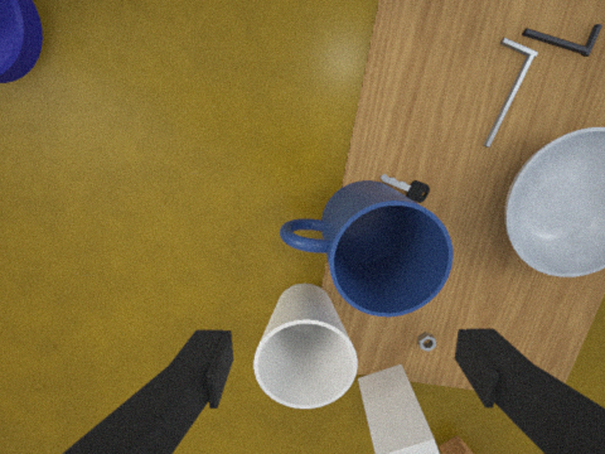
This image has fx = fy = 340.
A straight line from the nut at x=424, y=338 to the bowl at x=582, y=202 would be 19.8 cm long.
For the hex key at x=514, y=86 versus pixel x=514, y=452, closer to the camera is the hex key at x=514, y=86.
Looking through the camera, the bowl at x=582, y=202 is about 31.7 cm away.
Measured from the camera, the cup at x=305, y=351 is 32.7 cm away.
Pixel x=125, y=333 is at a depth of 35.9 cm.
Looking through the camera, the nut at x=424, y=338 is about 34.9 cm away.
